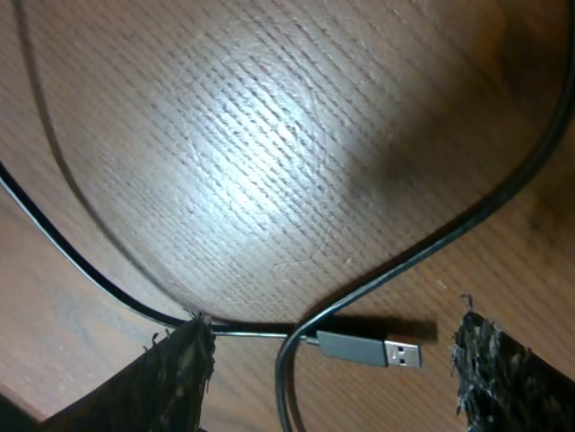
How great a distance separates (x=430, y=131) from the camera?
4.19 inches

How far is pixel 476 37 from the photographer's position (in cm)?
9.2

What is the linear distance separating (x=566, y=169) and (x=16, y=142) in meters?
0.20

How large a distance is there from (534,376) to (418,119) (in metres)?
0.07

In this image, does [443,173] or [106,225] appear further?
[106,225]

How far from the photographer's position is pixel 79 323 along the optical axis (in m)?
0.22

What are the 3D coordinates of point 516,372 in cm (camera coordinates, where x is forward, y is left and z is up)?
(6.8, -4.2, -2.9)

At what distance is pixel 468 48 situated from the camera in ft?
0.31

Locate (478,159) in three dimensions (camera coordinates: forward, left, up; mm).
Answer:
(105, -54, 16)

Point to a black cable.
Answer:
(498, 198)

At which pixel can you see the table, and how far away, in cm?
(279, 133), 12.4 cm

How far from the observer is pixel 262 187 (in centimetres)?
13.6

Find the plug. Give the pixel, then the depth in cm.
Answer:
(364, 349), 14.4 cm

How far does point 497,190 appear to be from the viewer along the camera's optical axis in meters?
0.11

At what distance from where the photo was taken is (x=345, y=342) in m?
0.15

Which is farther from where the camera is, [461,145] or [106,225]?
[106,225]

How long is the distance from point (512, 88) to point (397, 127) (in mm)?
31

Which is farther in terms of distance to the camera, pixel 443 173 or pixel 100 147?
pixel 100 147

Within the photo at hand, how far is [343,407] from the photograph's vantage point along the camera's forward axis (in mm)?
180

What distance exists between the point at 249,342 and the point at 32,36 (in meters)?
0.14
